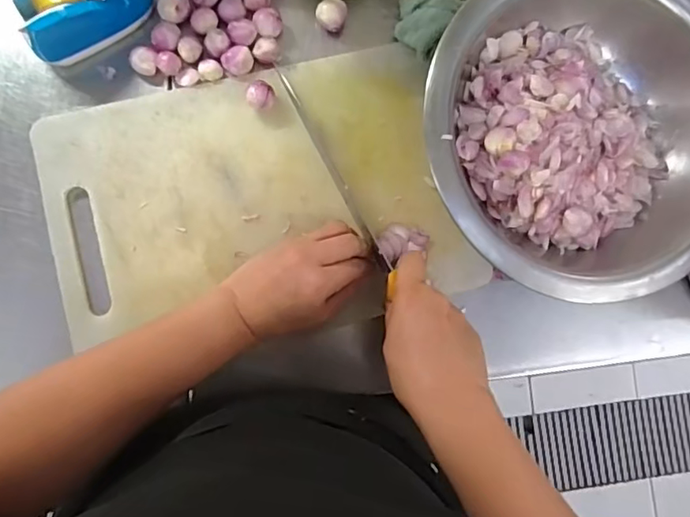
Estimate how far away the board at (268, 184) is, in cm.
50.2
